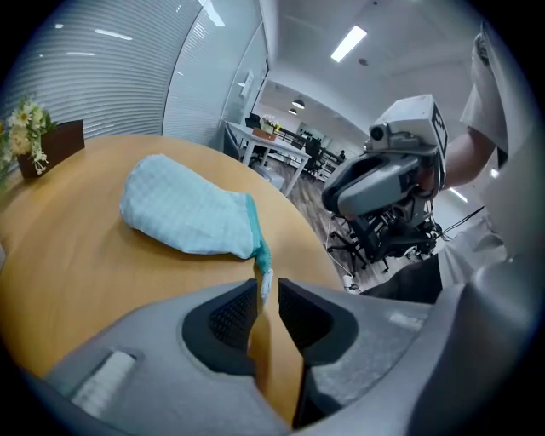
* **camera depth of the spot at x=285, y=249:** 19.4 cm
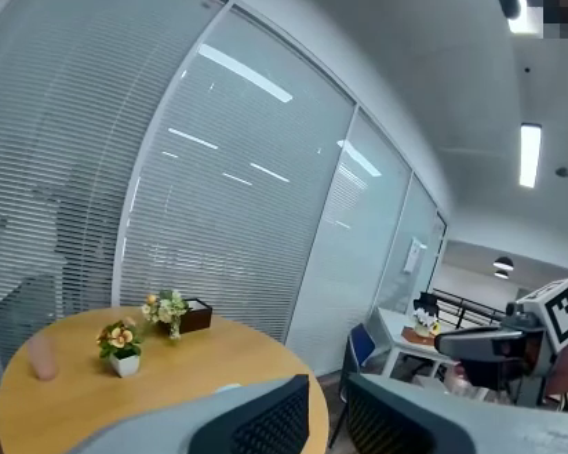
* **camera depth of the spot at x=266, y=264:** 129.5 cm
